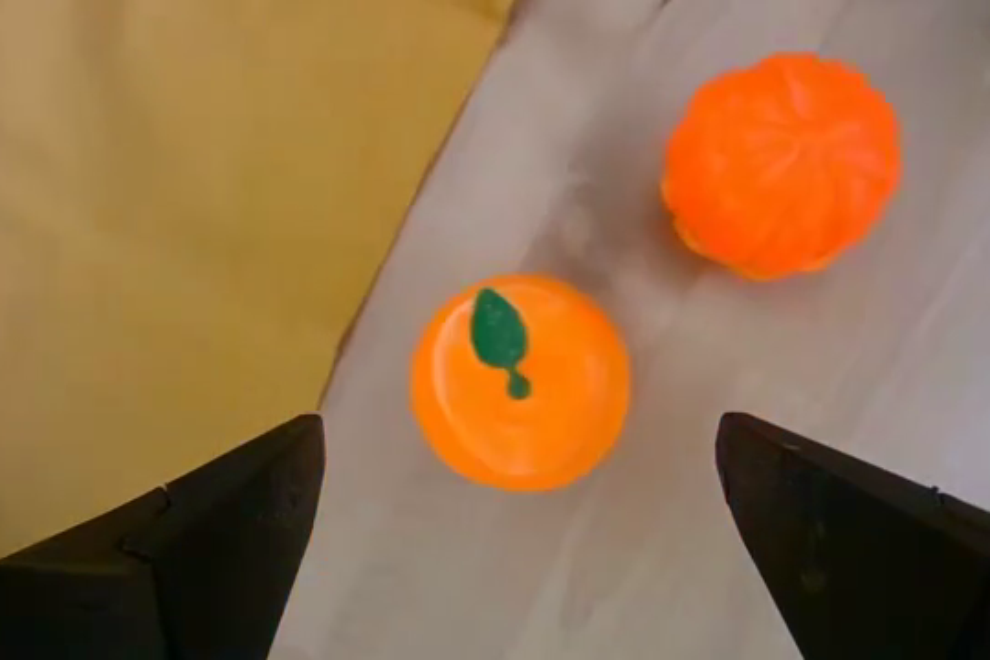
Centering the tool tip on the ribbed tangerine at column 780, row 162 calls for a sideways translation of 5.9 centimeters to the right.
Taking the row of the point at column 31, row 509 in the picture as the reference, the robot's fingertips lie above it.
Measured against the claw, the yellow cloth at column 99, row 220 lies left.
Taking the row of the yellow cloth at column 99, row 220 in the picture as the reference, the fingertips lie below it.
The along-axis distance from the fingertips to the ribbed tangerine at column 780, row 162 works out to 3.4 centimeters.
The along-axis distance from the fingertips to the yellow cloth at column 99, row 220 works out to 8.4 centimeters.
